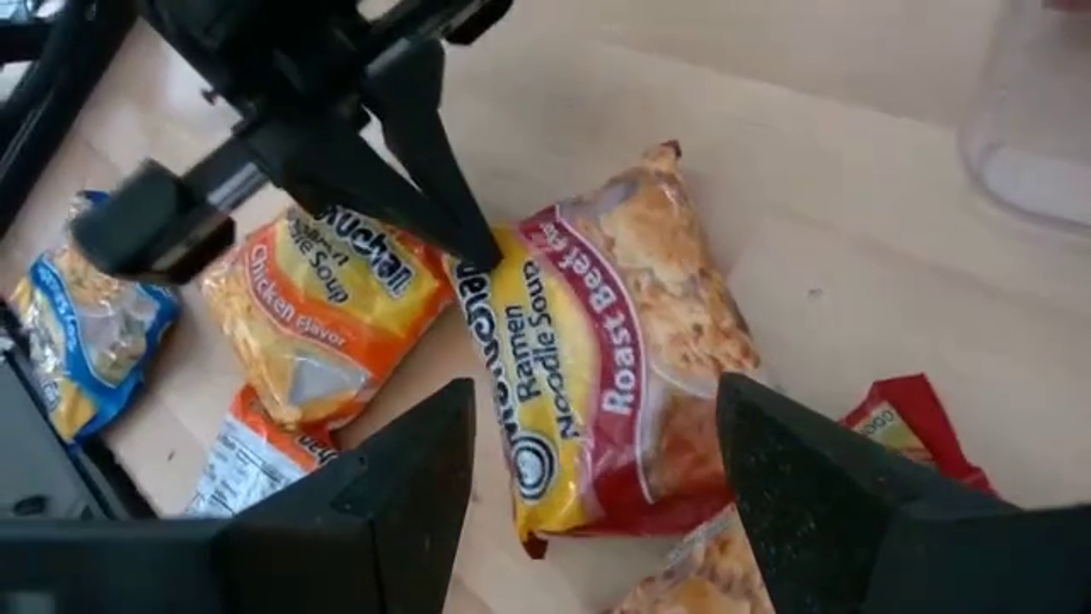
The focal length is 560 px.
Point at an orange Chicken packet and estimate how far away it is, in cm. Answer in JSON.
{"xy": [324, 297], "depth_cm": 22.9}
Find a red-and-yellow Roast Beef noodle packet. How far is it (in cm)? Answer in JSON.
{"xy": [614, 359], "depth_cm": 17.8}
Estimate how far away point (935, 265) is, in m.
0.18
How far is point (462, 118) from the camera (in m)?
0.29
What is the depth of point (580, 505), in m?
0.17
